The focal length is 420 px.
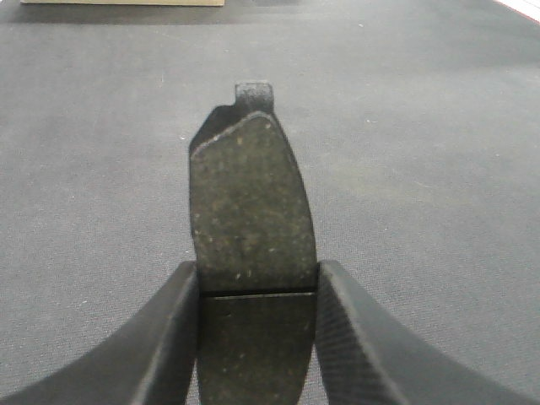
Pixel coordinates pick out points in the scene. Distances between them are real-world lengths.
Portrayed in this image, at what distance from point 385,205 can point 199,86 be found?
373 mm

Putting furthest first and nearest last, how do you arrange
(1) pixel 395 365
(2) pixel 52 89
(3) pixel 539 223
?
(2) pixel 52 89
(3) pixel 539 223
(1) pixel 395 365

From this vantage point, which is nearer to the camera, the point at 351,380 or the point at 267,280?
the point at 351,380

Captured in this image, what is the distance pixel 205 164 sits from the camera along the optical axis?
0.117 m

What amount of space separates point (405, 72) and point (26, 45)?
70.7 centimetres

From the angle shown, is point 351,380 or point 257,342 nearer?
point 351,380

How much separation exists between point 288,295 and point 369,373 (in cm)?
5.1

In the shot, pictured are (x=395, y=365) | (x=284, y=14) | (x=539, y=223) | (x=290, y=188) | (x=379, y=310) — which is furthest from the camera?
(x=284, y=14)

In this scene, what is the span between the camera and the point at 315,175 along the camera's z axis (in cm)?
52.4

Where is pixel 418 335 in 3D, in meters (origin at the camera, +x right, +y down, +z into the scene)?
(0.135, 0.130, 0.361)

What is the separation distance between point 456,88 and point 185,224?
55.5 cm

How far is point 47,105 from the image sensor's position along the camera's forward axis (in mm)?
620

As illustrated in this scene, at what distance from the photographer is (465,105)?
68.9 centimetres

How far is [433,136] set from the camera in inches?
24.05

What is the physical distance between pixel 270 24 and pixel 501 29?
0.549 metres

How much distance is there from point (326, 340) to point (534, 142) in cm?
64.5

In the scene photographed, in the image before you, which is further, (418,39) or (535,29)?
(535,29)

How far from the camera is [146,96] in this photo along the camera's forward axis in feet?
2.151

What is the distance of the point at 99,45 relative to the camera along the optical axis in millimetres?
800

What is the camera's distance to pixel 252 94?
0.116 meters

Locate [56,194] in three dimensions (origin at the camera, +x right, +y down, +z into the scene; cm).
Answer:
(-23.2, 1.1, 47.2)

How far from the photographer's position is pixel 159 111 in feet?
2.044

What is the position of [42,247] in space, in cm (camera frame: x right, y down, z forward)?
(-21.6, 6.2, 41.3)
